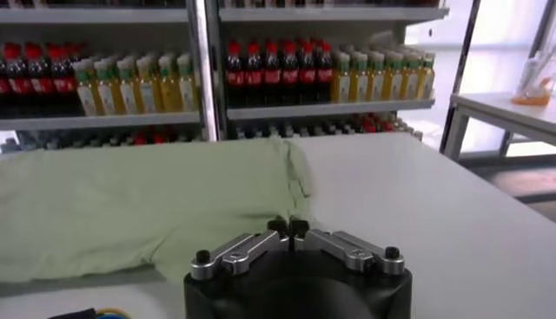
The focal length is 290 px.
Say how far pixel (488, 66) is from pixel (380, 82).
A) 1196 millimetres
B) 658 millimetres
A

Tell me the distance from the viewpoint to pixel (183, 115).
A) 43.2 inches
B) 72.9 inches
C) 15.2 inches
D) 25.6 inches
A

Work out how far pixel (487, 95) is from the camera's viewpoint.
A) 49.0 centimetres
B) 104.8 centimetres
B

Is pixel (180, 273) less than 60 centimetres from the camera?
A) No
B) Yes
B

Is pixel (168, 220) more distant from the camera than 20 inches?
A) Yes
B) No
B

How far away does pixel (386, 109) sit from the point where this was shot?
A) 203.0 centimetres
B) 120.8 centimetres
B

